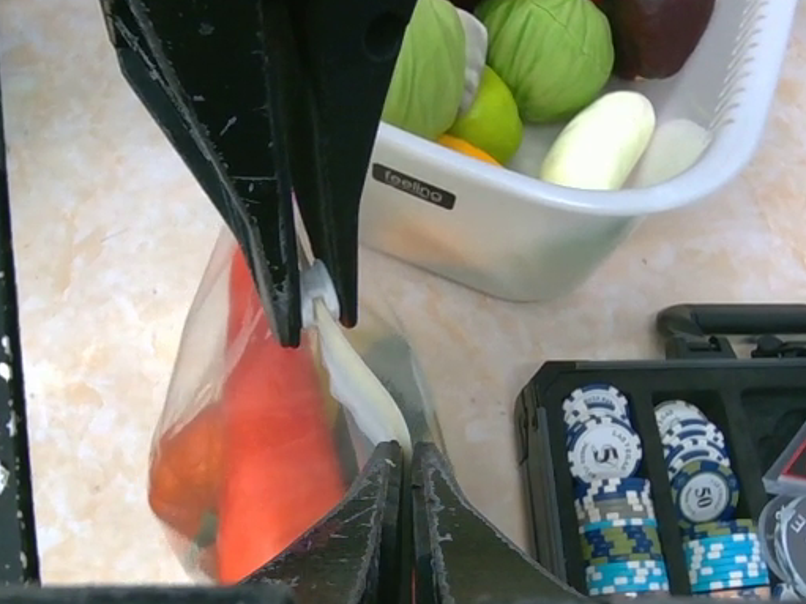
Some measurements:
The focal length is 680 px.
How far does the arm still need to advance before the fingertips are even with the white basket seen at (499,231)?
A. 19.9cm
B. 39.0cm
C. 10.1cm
A
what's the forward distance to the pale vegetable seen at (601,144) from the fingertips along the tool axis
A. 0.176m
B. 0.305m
B
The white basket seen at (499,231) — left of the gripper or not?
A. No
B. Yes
A
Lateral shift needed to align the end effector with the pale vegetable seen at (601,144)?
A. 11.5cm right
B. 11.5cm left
A
